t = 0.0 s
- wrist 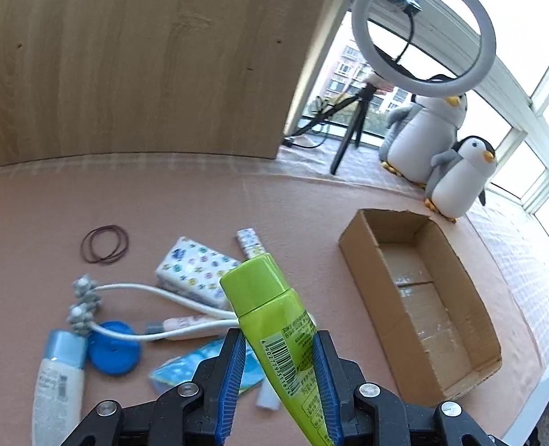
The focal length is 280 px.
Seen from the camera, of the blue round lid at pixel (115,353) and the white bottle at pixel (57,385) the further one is the blue round lid.
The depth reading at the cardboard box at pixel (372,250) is 0.316 m.
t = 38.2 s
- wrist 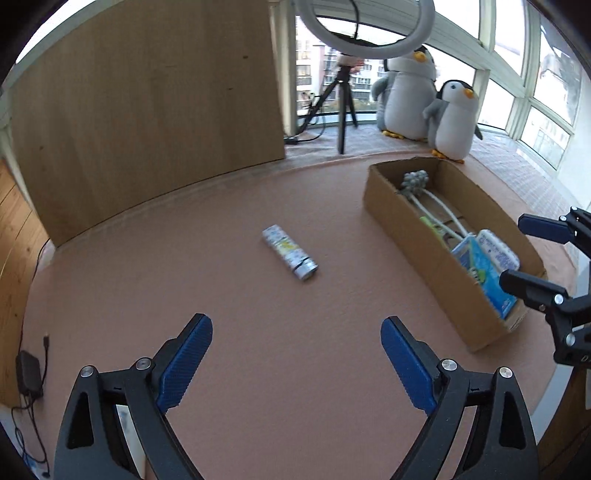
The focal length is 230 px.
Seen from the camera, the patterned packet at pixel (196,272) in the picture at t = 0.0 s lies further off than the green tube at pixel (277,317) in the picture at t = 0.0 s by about 0.153 m.
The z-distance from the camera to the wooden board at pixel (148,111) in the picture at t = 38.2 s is 0.256 m.
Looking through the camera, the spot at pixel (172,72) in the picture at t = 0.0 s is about 0.347 m away.
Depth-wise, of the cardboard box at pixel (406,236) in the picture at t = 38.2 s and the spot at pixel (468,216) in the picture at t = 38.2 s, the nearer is the cardboard box at pixel (406,236) in the picture at t = 38.2 s.
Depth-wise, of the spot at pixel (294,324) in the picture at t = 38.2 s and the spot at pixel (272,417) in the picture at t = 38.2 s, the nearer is the spot at pixel (272,417) in the picture at t = 38.2 s.
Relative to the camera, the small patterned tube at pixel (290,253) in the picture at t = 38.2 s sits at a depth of 0.251 m.
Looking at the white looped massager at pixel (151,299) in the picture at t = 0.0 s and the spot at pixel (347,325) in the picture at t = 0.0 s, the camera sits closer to the white looped massager at pixel (151,299) in the picture at t = 0.0 s.
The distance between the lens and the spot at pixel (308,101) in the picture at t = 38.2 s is 0.424 m.
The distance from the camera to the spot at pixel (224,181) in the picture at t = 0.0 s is 0.407 m.
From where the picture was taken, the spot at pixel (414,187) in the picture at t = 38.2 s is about 0.289 m away.
